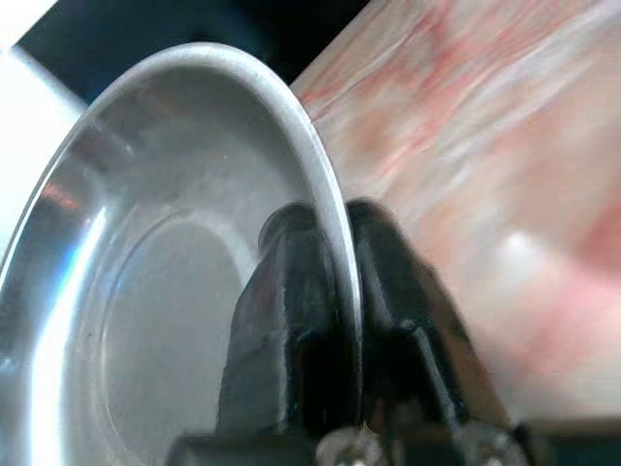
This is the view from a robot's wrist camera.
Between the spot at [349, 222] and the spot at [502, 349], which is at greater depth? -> The spot at [502, 349]
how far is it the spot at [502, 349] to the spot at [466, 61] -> 27.0 cm
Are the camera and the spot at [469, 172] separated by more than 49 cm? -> No
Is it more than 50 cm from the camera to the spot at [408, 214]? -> No
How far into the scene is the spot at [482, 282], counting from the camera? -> 19.8 cm
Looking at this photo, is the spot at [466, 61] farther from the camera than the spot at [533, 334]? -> Yes
